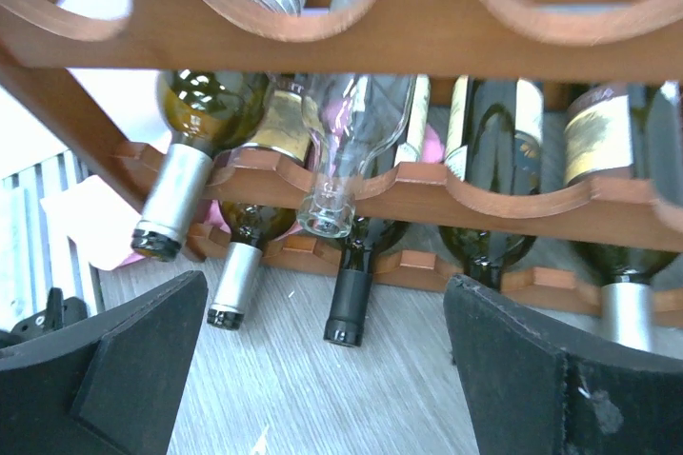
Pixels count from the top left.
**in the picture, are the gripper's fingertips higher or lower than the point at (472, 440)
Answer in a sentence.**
The gripper's fingertips are higher in the picture.

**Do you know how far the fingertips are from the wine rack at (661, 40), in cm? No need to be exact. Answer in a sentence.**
From the end effector fingertips to the wine rack at (661, 40) it is 13 cm.

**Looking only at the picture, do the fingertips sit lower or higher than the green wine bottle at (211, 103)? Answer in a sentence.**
The fingertips are lower in the picture.

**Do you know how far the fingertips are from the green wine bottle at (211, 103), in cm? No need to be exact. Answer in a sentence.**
From the end effector fingertips to the green wine bottle at (211, 103) it is 16 cm.

